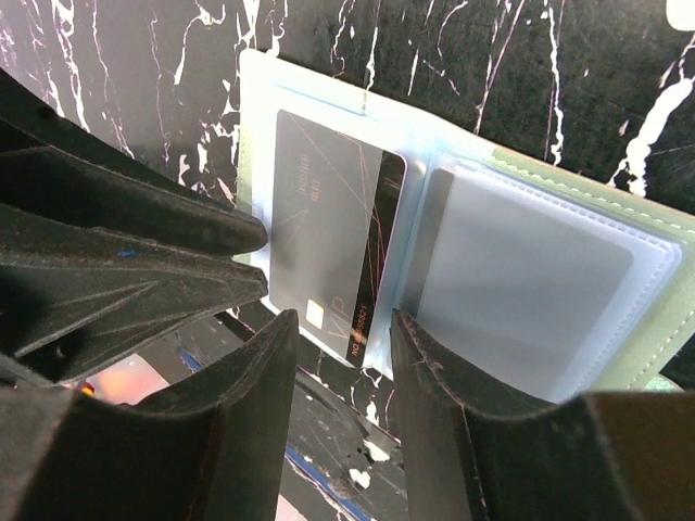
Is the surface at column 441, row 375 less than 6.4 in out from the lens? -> yes
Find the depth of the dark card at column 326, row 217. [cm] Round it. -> approx. 15 cm
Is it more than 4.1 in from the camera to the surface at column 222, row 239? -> yes
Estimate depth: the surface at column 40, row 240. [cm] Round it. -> approx. 11 cm
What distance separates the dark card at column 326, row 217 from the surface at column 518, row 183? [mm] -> approx. 64 mm
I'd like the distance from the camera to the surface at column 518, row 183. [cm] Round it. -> approx. 11 cm
